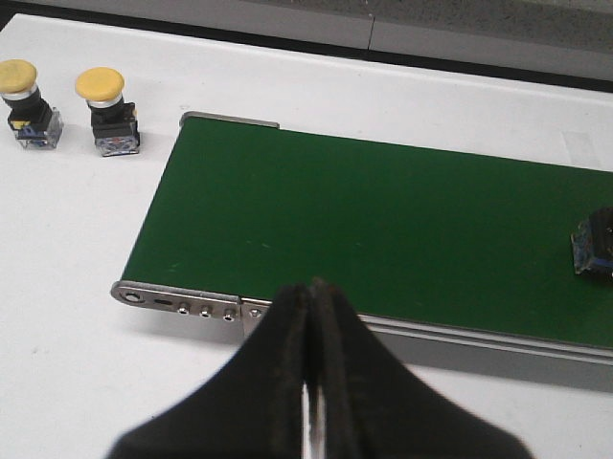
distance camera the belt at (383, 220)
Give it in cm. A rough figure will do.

The camera is 33 cm from the belt at (383, 220).

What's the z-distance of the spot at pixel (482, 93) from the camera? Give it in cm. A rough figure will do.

It's 53 cm away.

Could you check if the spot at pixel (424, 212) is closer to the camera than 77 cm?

yep

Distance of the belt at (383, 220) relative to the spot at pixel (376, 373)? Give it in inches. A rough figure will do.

My estimate is 11 in.

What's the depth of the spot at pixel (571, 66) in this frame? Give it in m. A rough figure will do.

Somewhere near 0.53 m.

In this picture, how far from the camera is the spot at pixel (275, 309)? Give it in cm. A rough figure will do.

9 cm from the camera.

